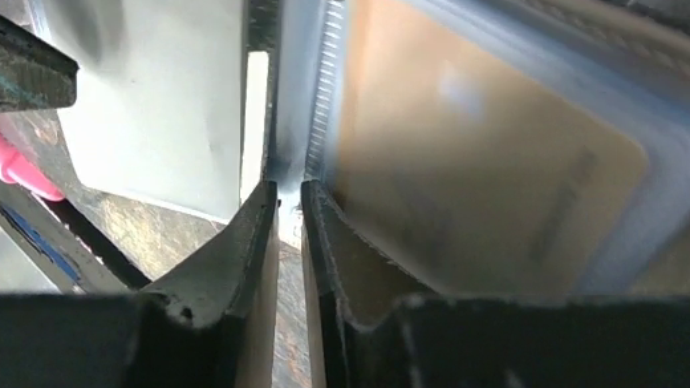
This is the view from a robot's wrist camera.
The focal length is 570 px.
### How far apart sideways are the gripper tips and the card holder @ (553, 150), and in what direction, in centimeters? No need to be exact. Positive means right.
+4

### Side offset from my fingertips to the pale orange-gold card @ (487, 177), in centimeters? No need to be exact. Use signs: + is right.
+4

